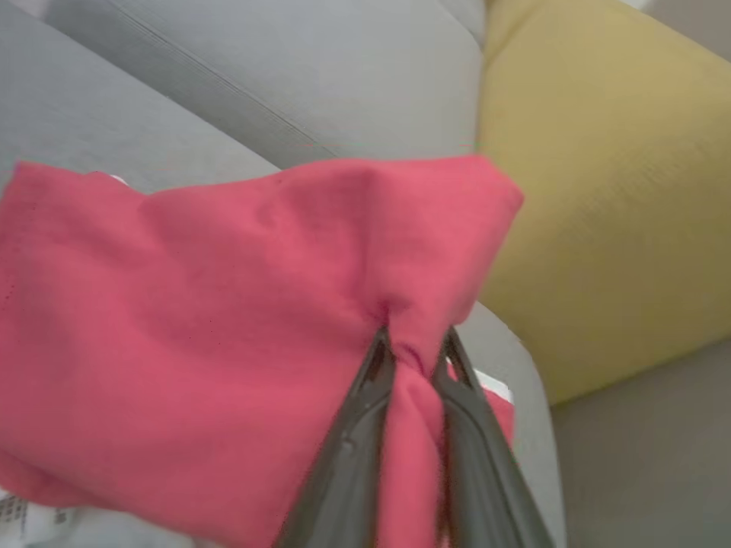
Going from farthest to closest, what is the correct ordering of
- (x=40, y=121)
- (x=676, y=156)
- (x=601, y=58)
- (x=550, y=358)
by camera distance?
(x=601, y=58)
(x=550, y=358)
(x=676, y=156)
(x=40, y=121)

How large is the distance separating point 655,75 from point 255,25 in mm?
508

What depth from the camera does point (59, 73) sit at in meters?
0.295

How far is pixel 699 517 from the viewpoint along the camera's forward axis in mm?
370

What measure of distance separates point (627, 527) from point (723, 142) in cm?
47.9

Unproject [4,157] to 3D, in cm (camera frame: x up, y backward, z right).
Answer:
(6.3, -22.2, -19.5)

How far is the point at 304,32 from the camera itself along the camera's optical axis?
1.896ft

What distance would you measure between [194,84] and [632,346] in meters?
0.608

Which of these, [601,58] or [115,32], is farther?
[601,58]

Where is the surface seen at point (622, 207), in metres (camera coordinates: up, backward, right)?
(0.071, -0.368, 0.268)

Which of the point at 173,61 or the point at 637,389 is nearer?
the point at 173,61

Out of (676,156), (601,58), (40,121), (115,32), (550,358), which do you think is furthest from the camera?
(601,58)

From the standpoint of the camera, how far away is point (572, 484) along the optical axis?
0.520m

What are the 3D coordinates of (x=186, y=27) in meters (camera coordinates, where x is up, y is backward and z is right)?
(0.277, -0.460, -0.199)

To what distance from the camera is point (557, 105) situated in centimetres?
58.7

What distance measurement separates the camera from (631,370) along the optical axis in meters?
0.471

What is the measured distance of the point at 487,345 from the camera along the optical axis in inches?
15.21

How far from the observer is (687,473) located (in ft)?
1.323

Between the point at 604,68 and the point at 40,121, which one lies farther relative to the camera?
the point at 604,68

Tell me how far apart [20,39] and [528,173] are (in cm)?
54.3

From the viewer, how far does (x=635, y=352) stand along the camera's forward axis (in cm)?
44.8

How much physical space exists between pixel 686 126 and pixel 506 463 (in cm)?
44.9

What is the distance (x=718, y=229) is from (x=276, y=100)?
499mm
